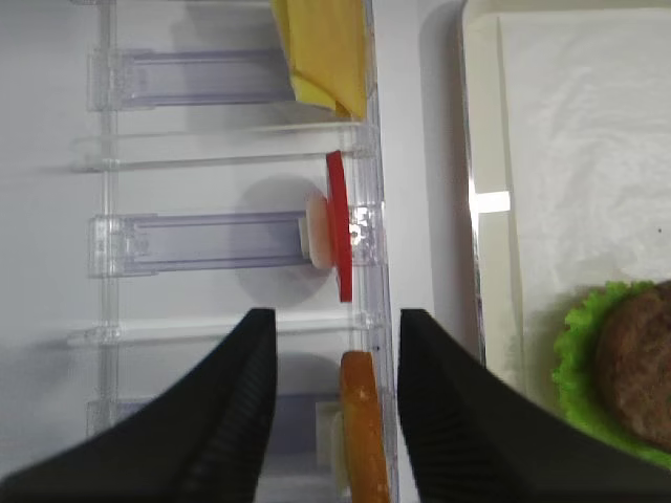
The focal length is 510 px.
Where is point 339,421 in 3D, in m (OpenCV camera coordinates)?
(0.001, 0.102, 0.271)

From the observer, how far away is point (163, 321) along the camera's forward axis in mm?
331

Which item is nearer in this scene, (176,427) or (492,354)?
(176,427)

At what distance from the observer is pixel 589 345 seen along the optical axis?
0.306 meters

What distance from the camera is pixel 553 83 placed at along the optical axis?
344 millimetres

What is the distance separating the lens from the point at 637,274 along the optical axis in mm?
331

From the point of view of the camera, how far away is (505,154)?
1.115 feet

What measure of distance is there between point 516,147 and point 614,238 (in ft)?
0.281

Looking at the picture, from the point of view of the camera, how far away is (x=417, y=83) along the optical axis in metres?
0.344

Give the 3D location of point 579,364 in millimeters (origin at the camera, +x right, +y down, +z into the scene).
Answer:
(143, 81, 306)

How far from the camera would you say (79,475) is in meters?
0.056

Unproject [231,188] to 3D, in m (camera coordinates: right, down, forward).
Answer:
(-0.070, -0.026, 0.339)

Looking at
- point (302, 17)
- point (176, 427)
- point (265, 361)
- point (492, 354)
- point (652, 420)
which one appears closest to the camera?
point (176, 427)

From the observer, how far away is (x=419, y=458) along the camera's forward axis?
0.099 meters

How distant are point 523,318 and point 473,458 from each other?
285mm

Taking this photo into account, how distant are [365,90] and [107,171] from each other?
0.177 m

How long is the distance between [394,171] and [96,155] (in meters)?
0.196

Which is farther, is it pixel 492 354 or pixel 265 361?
pixel 492 354

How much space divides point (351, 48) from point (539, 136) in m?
0.137

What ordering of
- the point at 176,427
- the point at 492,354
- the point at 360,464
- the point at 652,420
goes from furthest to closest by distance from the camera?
the point at 492,354, the point at 652,420, the point at 360,464, the point at 176,427

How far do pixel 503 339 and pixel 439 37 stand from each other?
0.665 feet

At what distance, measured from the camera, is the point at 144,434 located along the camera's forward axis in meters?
0.067

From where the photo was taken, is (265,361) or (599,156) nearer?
(265,361)
